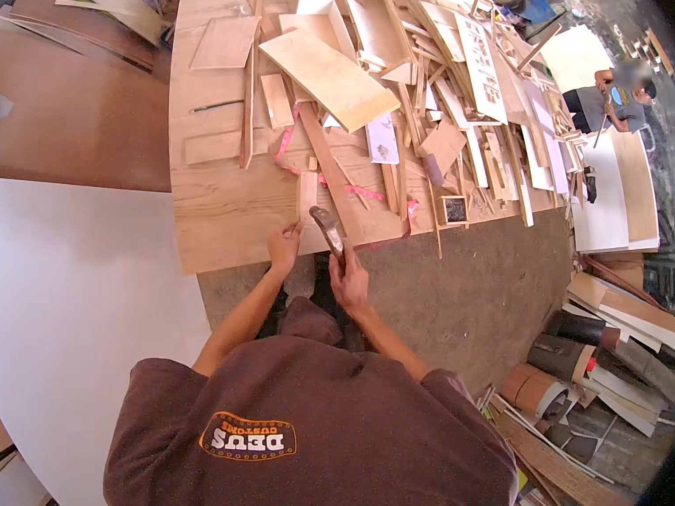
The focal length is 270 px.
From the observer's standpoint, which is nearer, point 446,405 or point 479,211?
point 446,405

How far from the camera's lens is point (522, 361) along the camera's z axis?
190.4 centimetres

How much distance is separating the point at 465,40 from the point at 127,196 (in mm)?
1547

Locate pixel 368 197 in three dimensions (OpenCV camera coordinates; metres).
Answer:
(0.091, -0.159, 0.772)

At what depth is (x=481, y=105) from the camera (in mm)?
708

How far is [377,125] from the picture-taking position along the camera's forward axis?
2.457 feet

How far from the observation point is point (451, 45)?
70.6cm

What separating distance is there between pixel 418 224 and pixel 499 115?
0.51 metres

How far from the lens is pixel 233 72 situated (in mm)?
630

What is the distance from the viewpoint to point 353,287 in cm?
55.2

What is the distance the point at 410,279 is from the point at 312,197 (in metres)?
1.24

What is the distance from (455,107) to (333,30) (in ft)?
1.68

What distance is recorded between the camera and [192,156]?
0.62 m

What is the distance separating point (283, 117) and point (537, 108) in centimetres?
110.0

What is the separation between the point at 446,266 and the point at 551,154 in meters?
1.07

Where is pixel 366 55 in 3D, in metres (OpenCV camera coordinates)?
(0.105, -0.585, 0.653)

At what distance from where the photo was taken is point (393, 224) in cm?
79.4

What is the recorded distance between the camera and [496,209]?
0.92 meters

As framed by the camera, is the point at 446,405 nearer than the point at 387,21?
Yes

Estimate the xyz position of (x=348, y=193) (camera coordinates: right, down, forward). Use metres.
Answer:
(0.033, -0.163, 0.740)
